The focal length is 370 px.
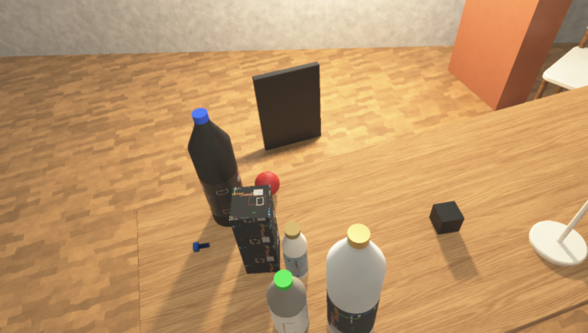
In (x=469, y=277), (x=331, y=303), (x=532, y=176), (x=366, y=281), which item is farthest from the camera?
(x=532, y=176)

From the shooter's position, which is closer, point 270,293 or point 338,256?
point 338,256

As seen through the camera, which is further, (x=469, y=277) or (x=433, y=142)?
(x=433, y=142)

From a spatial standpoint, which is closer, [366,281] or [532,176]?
[366,281]

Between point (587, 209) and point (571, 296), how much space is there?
0.571 feet

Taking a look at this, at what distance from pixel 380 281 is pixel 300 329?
0.229 meters

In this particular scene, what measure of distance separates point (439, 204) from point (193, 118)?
1.843ft

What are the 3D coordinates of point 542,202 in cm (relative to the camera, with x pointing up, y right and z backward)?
(-8.6, 58.7, -88.3)

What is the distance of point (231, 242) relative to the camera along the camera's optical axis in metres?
0.868

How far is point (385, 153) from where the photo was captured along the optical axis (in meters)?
1.031

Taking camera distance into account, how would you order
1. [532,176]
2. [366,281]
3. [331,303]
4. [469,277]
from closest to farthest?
[366,281]
[331,303]
[469,277]
[532,176]

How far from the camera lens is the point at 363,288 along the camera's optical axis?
20.58 inches

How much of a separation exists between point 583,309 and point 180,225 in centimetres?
169.0

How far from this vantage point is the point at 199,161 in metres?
0.741

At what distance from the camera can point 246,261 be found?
2.525 ft

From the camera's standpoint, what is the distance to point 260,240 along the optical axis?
71.5cm

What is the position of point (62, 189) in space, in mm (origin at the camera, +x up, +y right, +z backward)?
(-136, -1400, -2264)

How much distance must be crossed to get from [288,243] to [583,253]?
614 millimetres

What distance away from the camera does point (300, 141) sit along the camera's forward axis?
2.401 metres

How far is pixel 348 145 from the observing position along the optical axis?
2353mm

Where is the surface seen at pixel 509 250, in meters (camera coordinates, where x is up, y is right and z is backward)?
(-0.180, 0.463, -0.805)

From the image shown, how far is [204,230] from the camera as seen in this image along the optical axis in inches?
35.27

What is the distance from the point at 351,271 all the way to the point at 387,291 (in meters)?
0.290
